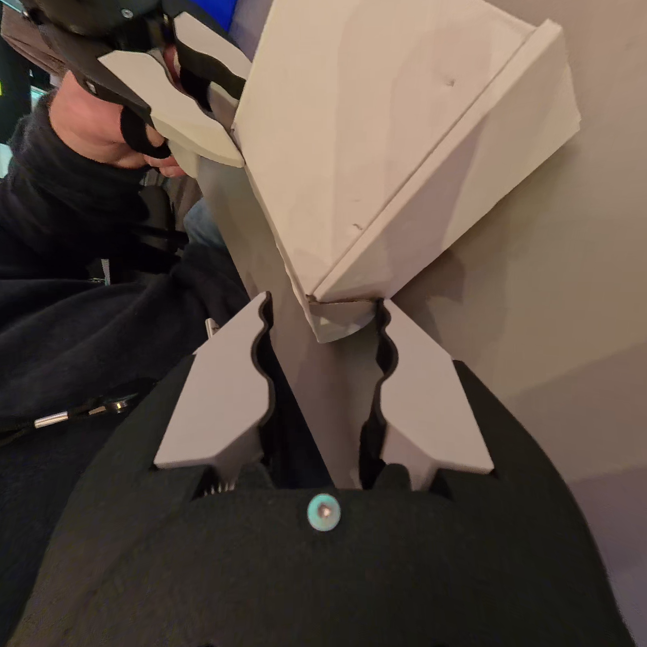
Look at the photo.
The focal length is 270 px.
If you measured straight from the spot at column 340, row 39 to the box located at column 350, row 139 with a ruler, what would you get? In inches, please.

1.9

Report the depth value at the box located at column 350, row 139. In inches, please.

4.4

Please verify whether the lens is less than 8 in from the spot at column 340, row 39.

yes

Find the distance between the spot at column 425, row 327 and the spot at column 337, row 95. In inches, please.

4.6

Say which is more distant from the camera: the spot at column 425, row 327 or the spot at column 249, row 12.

spot at column 249, row 12

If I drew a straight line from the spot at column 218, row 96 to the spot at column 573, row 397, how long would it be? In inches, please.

11.4

